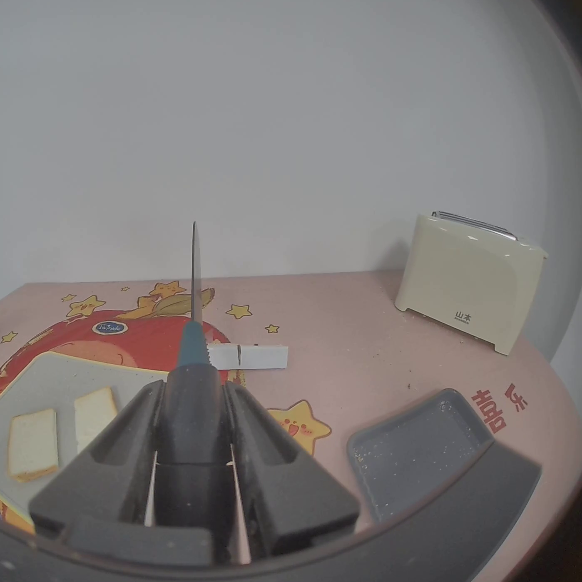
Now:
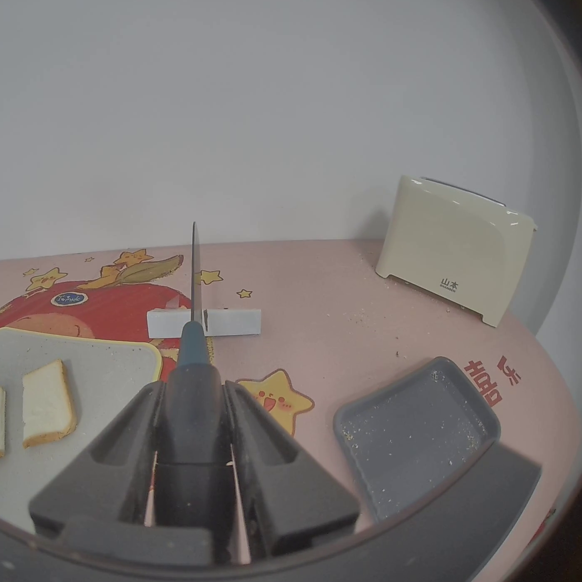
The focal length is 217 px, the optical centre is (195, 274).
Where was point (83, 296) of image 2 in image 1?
[123, 326]
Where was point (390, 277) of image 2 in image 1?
[408, 311]
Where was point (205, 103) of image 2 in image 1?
[234, 146]
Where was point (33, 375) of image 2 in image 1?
[84, 399]
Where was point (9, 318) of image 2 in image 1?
[53, 343]
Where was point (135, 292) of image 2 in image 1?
[172, 324]
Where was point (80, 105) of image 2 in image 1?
[117, 146]
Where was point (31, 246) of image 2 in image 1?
[68, 272]
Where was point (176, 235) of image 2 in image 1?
[207, 269]
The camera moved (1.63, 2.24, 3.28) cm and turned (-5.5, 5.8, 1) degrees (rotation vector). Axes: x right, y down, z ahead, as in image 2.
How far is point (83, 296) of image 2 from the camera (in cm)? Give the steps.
Match in image 1: (123, 326)
Lens distortion: too large to triangulate
Depth ≈ 30.4 cm
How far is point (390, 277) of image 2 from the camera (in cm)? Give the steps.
Match in image 1: (408, 311)
Lens distortion: too large to triangulate
Depth ≈ 27.6 cm
